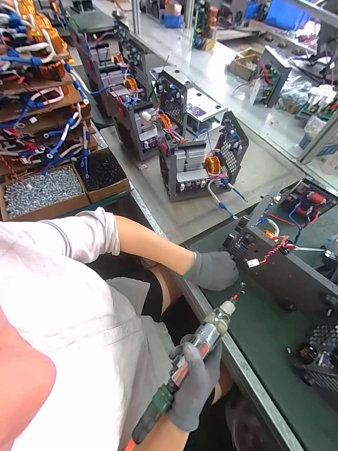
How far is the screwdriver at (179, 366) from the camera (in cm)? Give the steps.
Opposite edges: (244, 284), (125, 449)
Real size across the line of sight ≈ 35.7 cm
Size in pixels = √((244 - 125)² + (449 - 284)²) = 203 px
Focal length ≈ 180 px
Distance from the camera = focal length · real size / size in pixels = 180 · 35.7 / 203 = 31.7 cm
